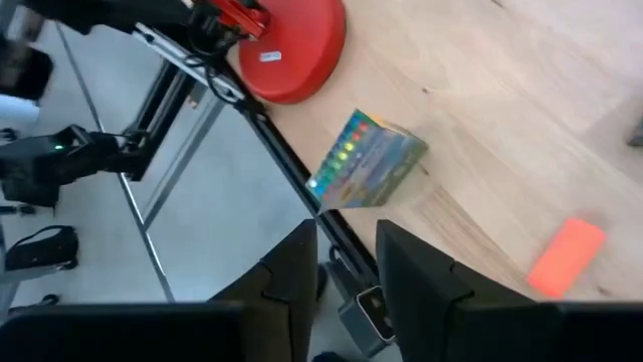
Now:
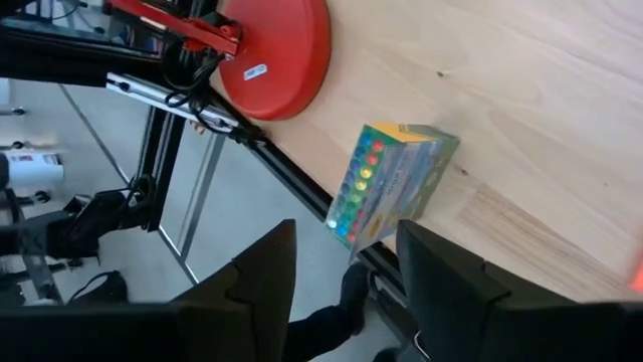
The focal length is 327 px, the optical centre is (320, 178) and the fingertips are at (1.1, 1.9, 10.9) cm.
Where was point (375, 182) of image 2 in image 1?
[354, 154]
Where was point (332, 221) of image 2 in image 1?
[313, 182]
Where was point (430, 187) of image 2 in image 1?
[397, 178]
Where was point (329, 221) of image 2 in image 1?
[310, 181]
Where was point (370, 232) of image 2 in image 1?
[341, 196]
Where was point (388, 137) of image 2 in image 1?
[372, 121]
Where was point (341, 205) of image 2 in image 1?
[323, 169]
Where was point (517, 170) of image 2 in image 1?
[468, 179]
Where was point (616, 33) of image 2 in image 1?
[557, 90]
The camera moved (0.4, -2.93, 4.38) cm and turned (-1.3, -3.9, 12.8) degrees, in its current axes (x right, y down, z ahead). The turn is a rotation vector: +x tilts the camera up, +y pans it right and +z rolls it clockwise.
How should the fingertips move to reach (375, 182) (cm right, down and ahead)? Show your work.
In image 1: (354, 154)
Lens distortion: small
Corrected for the turn = (354, 154) rotated by (1.3, 3.9, -12.8) degrees = (370, 137)
Parallax in y = 137 - 182 = -45 px
Pixels from centre = 137 - 178 = -41 px
Depth = (focal length * move down - pixels from centre * move ahead) / parallax = (327 * (-2.93) - (-41) * 4.38) / (-45) = (-958.11 - (-179.58)) / (-45) = -778.53 / (-45) = 17.3 cm
Right of the camera = (x - centre x) * depth / focal length = (375 - 320) * 17.3 / 327 = 2.9 cm
Down from the camera = (y - centre y) * depth / focal length = (182 - 178) * 17.3 / 327 = 0.2 cm
Offset = (right, down, depth) - fingertips = (2.9, 0.2, 17.3) - (1.1, 1.9, 10.9) = (1.8, -1.7, 6.4) cm
Between the fingers? no
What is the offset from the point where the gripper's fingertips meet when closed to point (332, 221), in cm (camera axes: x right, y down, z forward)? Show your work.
In image 1: (313, 182)
Lens distortion: small
Corrected for the turn = (313, 182) rotated by (1.3, 3.9, -12.8) degrees = (335, 174)
Parallax in y = 174 - 221 = -47 px
Pixels from centre = 174 - 178 = -4 px
Depth = (focal length * move down - pixels from centre * move ahead) / parallax = (327 * (-2.93) - (-4) * 4.38) / (-47) = (-958.11 - (-17.52)) / (-47) = -940.59 / (-47) = 20.0 cm
Right of the camera = (x - centre x) * depth / focal length = (332 - 320) * 20.0 / 327 = 0.7 cm
Down from the camera = (y - centre y) * depth / focal length = (221 - 178) * 20.0 / 327 = 2.6 cm
Offset = (right, down, depth) - fingertips = (0.7, 2.6, 20.0) - (1.1, 1.9, 10.9) = (-0.4, 0.7, 9.1) cm
Between the fingers? no
